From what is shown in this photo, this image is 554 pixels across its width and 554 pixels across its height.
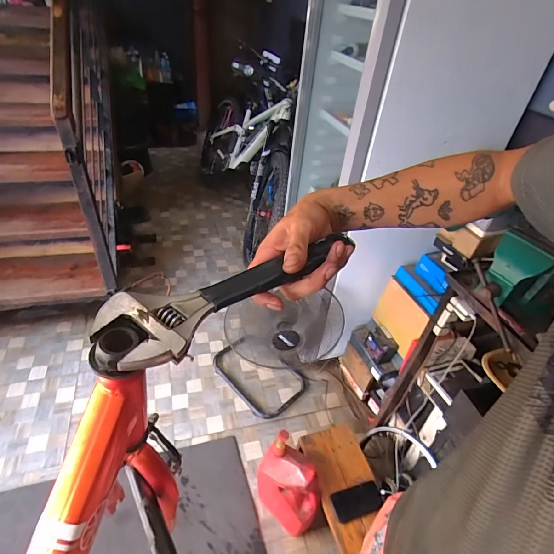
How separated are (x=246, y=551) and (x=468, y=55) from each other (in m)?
1.693

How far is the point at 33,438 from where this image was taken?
137.2 cm

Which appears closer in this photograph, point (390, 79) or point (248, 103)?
point (390, 79)

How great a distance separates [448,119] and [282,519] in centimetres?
149.2

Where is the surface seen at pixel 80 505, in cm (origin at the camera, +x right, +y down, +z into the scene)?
(-15.1, 17.5, 26.9)

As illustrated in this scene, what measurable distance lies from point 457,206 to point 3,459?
1670 mm

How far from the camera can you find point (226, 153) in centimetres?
263.8

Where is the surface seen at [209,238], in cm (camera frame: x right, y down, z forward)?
(-47.8, -27.6, 245.6)

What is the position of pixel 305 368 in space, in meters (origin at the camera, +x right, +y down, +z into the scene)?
(0.136, 0.447, 1.739)

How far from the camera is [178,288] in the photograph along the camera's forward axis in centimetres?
195.4

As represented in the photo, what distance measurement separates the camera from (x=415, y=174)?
42.8cm

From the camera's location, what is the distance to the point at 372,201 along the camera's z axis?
43.1 cm

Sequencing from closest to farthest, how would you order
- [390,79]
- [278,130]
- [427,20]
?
[427,20]
[390,79]
[278,130]

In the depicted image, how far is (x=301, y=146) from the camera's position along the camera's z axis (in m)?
1.597

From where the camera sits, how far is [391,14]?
897 mm

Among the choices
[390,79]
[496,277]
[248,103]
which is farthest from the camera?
[248,103]

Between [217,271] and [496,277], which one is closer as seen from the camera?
[496,277]

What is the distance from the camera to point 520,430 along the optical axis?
0.881 feet

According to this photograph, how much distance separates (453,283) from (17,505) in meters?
1.572

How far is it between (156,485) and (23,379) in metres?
1.509

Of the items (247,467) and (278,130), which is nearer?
(247,467)

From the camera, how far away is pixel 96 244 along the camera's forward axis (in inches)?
58.33

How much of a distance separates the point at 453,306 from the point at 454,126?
2.185 feet
